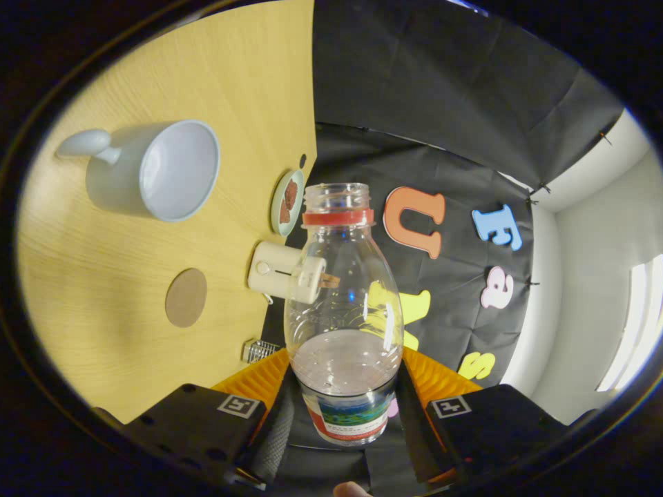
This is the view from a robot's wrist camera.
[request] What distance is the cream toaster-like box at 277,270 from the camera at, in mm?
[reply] About 501 millimeters.
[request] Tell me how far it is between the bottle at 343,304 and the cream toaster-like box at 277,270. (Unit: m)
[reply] About 0.426 meters.
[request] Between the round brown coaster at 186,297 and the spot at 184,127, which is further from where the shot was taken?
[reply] The round brown coaster at 186,297.
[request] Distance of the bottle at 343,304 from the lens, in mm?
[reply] About 95 millimeters.
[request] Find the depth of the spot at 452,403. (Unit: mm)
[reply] About 60 millimeters.
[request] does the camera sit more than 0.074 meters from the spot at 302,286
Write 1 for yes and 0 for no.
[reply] 1
